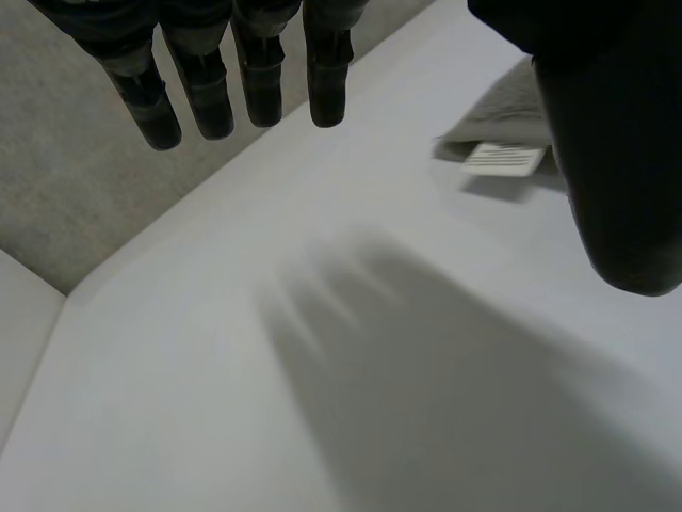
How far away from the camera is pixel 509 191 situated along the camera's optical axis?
21.9cm

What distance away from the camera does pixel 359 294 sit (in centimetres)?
22.7

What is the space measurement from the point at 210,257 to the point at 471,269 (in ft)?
0.875

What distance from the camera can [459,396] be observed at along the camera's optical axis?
15.3 centimetres

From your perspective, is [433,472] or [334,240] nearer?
[433,472]

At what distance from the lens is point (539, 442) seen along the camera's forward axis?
129 millimetres

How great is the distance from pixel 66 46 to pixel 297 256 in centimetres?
48.1

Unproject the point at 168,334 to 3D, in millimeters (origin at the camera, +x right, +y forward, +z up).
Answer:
(-135, 324, -58)

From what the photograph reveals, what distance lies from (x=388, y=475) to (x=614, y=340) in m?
0.090

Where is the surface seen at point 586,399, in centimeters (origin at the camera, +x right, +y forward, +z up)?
(7.6, 12.9, -4.4)

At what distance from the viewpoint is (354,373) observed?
0.623ft

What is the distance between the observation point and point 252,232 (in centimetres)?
37.9

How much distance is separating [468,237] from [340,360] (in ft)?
0.291

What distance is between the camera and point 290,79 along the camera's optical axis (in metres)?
0.645

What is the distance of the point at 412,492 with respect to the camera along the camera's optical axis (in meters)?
0.138

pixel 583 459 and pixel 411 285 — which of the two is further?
pixel 411 285

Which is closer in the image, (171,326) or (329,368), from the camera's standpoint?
(329,368)
